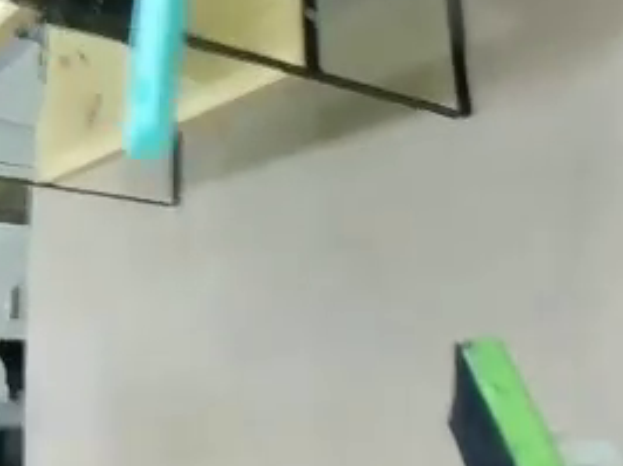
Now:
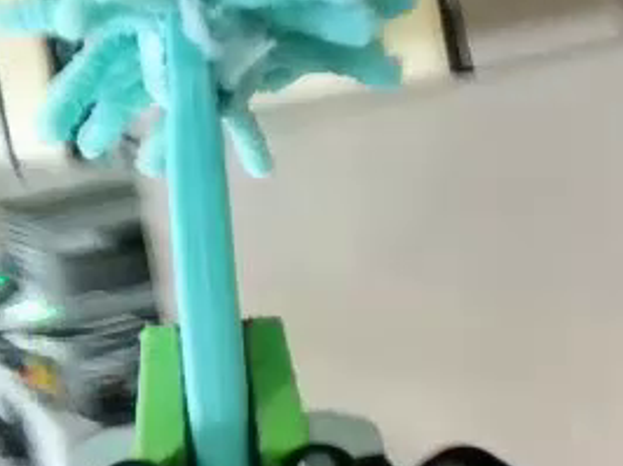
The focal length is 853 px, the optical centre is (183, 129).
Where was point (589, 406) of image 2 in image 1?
out of view
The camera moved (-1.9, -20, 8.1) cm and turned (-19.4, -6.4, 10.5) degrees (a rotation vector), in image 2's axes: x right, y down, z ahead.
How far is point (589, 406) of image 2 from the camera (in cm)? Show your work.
In image 1: out of view, so can't triangulate
Depth by eye ≈ 59.3 cm
